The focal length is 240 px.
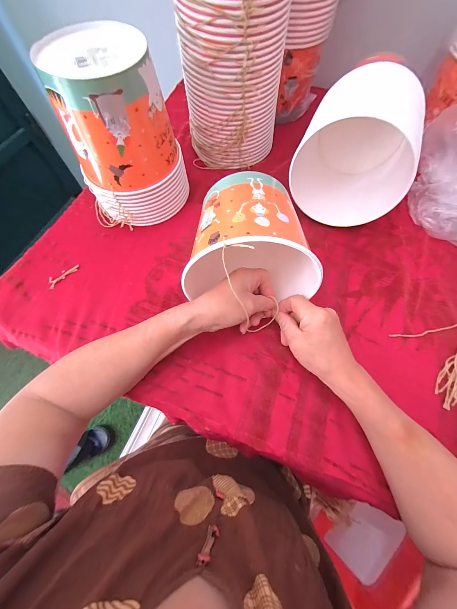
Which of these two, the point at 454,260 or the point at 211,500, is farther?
the point at 454,260

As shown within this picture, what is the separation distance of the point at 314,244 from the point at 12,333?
1.619ft

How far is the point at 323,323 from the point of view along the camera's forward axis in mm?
273

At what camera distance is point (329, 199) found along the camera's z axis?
0.41 metres

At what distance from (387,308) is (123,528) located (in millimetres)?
409

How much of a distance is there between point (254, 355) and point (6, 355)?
1435mm

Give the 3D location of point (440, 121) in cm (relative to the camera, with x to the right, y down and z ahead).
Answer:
(34.7, -29.9, 39.0)

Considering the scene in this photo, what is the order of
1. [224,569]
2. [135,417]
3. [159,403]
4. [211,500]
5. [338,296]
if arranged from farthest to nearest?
[135,417] → [338,296] → [159,403] → [211,500] → [224,569]

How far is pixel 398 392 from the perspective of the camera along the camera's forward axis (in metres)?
0.32

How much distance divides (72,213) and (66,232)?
0.146 ft

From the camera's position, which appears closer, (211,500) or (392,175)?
(211,500)

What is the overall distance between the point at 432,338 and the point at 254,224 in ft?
1.04

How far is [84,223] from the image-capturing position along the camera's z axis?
1.436 ft

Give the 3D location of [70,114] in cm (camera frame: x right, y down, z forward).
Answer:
(-19.7, -23.6, 29.6)

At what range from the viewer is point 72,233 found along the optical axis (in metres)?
0.43

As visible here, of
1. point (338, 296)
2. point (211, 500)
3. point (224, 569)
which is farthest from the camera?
point (338, 296)

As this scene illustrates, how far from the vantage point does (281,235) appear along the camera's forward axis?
236 mm

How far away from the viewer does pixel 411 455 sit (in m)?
0.24

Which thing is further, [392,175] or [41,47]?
[392,175]

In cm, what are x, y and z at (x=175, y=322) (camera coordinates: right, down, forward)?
(-6.2, 2.1, 27.7)

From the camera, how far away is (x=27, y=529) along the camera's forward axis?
0.621ft

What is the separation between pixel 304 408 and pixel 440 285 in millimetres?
292

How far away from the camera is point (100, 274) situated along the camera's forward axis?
389 millimetres
